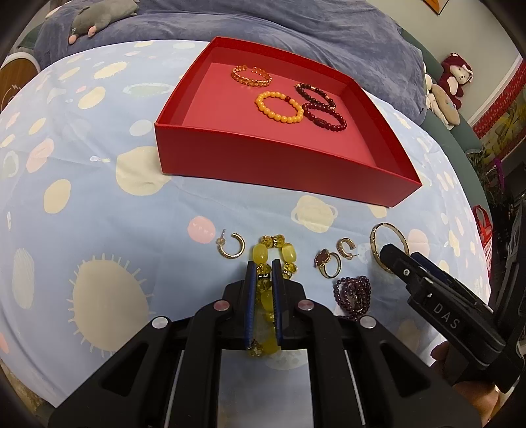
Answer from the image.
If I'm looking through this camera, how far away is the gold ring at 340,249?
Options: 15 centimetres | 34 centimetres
15 centimetres
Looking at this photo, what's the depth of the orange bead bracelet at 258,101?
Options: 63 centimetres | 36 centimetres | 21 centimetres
21 centimetres
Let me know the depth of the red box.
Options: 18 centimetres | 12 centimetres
18 centimetres
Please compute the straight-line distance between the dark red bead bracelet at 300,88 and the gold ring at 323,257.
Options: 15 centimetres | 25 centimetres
25 centimetres
